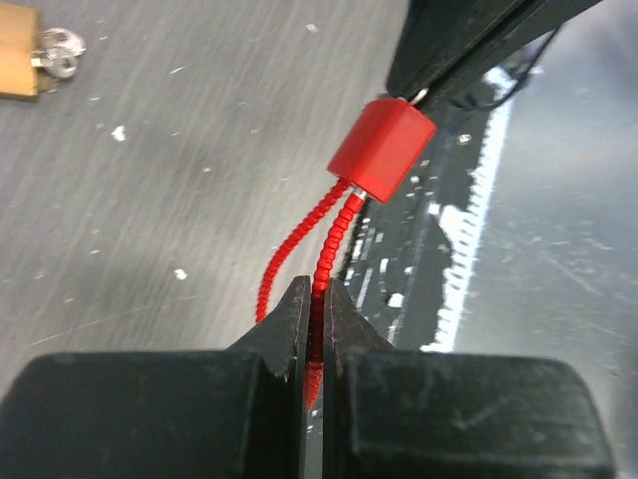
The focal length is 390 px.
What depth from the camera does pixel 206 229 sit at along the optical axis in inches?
11.37

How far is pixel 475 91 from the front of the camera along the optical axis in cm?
40.2

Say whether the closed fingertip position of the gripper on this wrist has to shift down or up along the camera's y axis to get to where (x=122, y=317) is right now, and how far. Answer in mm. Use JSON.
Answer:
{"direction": "down", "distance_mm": 35}

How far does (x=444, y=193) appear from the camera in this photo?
14.90 inches

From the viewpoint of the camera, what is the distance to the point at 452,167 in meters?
0.385

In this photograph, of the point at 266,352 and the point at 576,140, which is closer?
the point at 266,352

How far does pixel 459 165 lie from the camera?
0.388 metres

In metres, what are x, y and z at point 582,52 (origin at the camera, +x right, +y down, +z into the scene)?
(0.331, -0.237, 0.485)

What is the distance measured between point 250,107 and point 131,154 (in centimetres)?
9.7

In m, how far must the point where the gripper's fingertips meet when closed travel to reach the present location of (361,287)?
0.193

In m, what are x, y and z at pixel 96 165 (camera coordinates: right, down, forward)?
(-0.151, -0.051, 0.263)

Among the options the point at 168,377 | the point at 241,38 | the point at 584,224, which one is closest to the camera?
the point at 168,377

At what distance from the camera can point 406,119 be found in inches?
4.77

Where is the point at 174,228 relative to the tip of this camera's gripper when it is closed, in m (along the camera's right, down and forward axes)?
(-0.101, -0.026, 0.130)

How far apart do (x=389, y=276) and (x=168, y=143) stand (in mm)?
210

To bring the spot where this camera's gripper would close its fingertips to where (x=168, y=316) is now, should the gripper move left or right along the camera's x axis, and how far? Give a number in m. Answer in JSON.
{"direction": "left", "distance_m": 0.103}

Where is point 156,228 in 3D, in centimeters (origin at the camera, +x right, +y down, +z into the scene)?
(-11.5, -0.9, 27.5)

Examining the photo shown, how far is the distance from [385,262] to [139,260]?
0.200 metres

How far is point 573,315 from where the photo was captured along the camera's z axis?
0.438 metres

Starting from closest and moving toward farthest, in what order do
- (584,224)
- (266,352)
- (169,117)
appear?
(266,352)
(169,117)
(584,224)

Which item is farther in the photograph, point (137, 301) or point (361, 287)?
point (361, 287)

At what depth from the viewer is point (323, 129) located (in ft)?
1.094

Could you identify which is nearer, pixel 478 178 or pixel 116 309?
pixel 116 309

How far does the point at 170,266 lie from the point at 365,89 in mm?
228

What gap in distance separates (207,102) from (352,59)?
0.139 meters

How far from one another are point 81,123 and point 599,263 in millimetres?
546

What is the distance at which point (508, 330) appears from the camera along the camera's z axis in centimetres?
39.8
